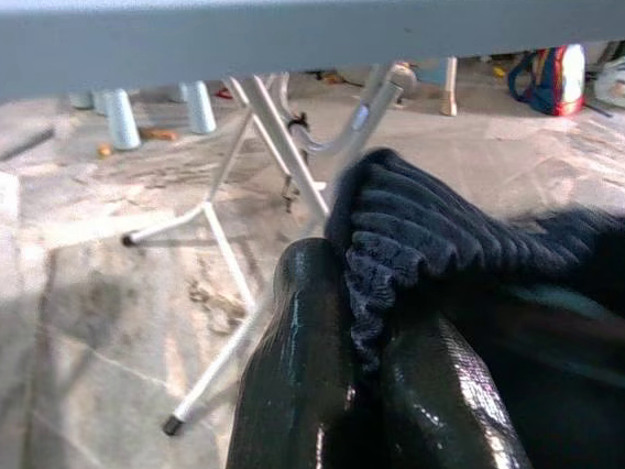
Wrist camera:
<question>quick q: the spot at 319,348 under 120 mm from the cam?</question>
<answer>Yes.</answer>
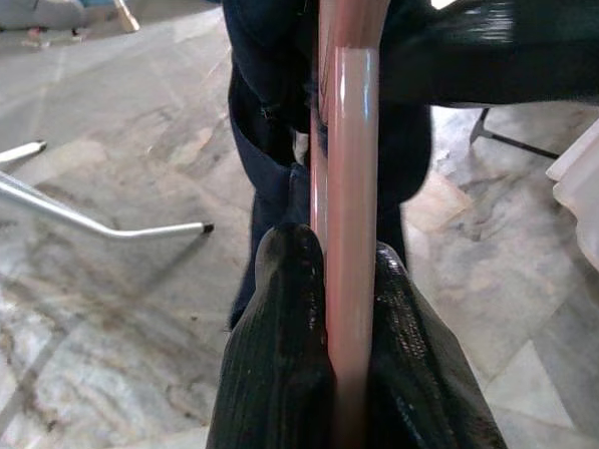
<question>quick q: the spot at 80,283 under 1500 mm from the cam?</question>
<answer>Yes.</answer>
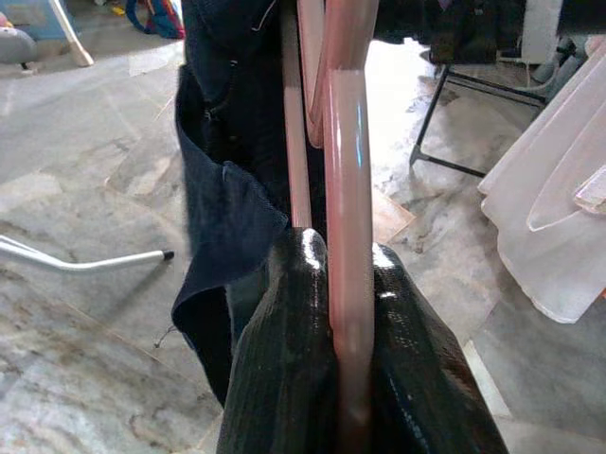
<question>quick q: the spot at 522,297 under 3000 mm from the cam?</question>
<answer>Yes.</answer>
